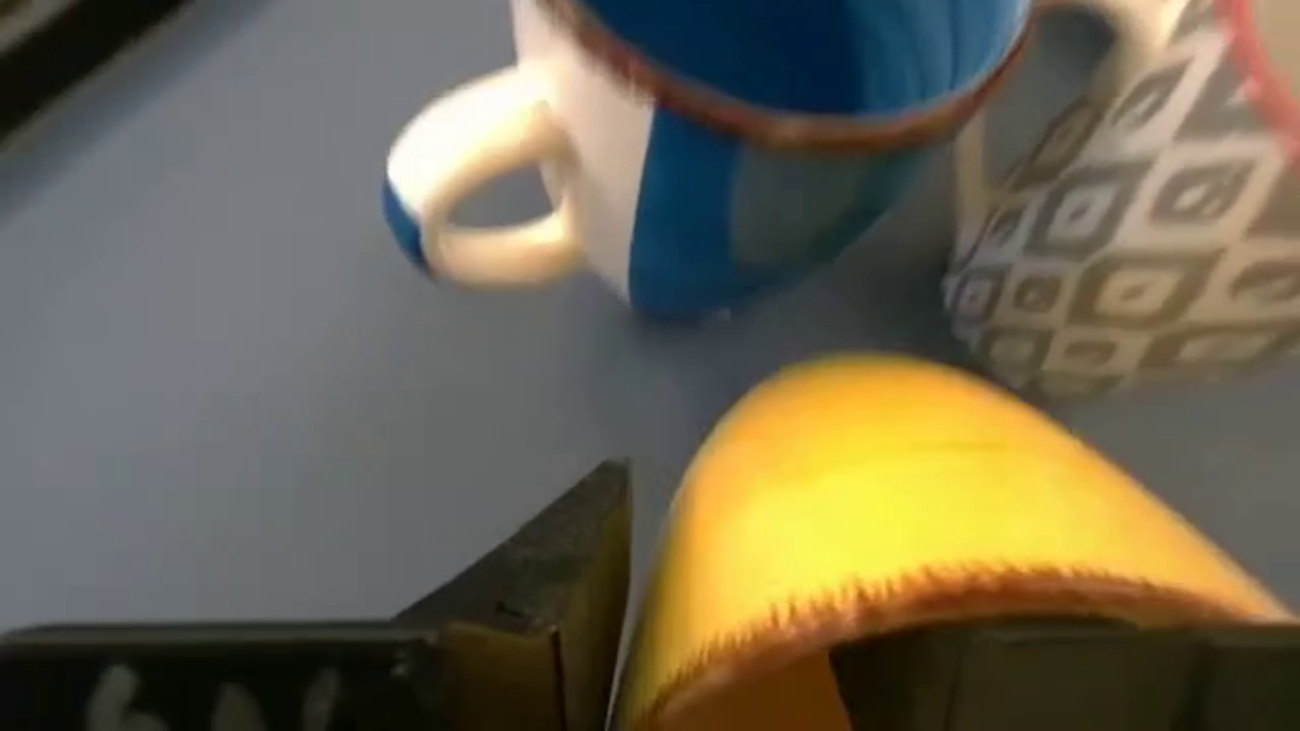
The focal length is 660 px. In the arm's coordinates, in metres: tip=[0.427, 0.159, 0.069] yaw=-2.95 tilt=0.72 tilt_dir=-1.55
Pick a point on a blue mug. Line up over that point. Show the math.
Blue mug: pixel (728, 122)
Spot straight below the gripper: (659, 534)
Error right in the image ≈ -0.005 m (measured parallel to the ground, though from here the point appears right of the landing spot)
Error up in the image ≈ 0.043 m
Image right, in the arm's axes = (cos(yaw), sin(yaw)) = (cos(-2.95), sin(-2.95)) = (-0.982, -0.190)
Image up, in the arm's axes = (-sin(yaw), cos(yaw)) = (0.190, -0.982)
Move = error right × image right + error up × image up = -0.005 × (-0.982, -0.190) + 0.043 × (0.190, -0.982) = (0.013, -0.041) m
New position = tip + move = (0.427, 0.159) + (0.013, -0.041) = (0.440, 0.118) m
Distance to move = √(0.013² + (-0.041)²) = 0.043 m
Already lined up (within 0.02 m)? 0.043 ≥ 0.02, so no
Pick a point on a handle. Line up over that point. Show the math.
Handle: pixel (484, 133)
Spot straight below the gripper: (659, 534)
Error right in the image ≈ -0.041 m
Error up in the image ≈ 0.053 m
Image right, in the arm's axes = (cos(yaw), sin(yaw)) = (cos(-2.95), sin(-2.95)) = (-0.982, -0.190)
Image up, in the arm's axes = (-sin(yaw), cos(yaw)) = (0.190, -0.982)
Move = error right × image right + error up × image up = -0.041 × (-0.982, -0.190) + 0.053 × (0.190, -0.982) = (0.050, -0.044) m
New position = tip + move = (0.427, 0.159) + (0.050, -0.044) = (0.477, 0.115) m
Distance to move = √(0.050² + (-0.044)²) = 0.067 m
Already lined up (within 0.02 m)? 0.067 ≥ 0.02, so no
